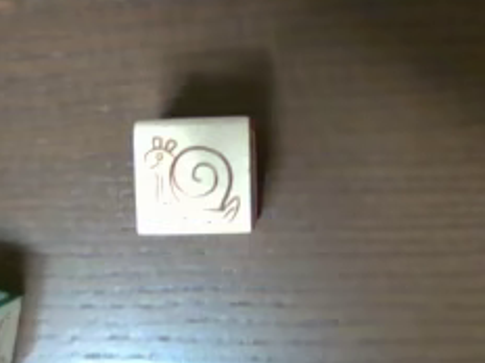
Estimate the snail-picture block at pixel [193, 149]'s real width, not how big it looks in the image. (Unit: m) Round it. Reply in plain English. For the snail-picture block at pixel [193, 149], the width is 0.03 meters.
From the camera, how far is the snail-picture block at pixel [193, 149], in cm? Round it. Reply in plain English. The distance between the lens and the snail-picture block at pixel [193, 149] is 17 centimeters.
